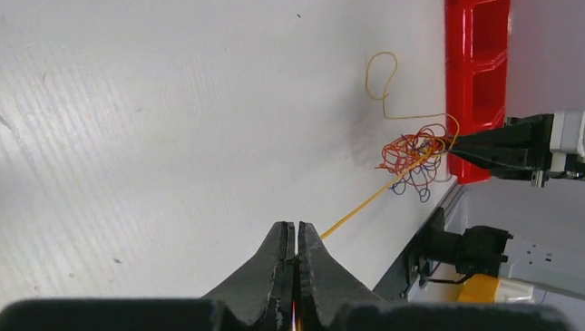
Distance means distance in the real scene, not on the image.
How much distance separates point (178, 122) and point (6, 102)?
11.2 cm

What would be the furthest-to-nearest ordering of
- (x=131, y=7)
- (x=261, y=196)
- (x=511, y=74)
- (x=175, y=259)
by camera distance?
1. (x=511, y=74)
2. (x=261, y=196)
3. (x=175, y=259)
4. (x=131, y=7)

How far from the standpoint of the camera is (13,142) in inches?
8.71

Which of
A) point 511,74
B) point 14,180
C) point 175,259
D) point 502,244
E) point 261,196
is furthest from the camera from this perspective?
point 511,74

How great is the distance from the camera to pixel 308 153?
0.440 meters

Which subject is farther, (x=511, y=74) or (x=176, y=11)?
(x=511, y=74)

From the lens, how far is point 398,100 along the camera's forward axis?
2.003ft

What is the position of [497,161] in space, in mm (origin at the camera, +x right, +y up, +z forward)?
(242, 5, 454)

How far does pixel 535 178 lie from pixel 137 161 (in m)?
0.410

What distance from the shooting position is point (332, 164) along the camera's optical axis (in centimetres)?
48.1

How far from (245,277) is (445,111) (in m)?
0.795

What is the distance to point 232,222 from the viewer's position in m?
0.359

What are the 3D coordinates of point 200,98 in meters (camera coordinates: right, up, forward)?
(-0.074, 0.055, 0.319)

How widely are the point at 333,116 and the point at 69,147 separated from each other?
11.73 inches

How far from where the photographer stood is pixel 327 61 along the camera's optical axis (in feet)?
1.486

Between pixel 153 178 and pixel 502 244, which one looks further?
pixel 502 244

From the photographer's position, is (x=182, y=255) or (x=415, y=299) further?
(x=415, y=299)

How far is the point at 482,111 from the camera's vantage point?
0.858m

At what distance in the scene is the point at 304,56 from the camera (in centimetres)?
41.8

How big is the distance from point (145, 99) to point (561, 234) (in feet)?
3.354

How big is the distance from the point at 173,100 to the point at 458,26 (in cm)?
63.2

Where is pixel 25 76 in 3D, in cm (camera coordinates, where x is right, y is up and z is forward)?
(-15.2, 5.0, 22.4)

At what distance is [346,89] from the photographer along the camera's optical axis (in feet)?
1.605
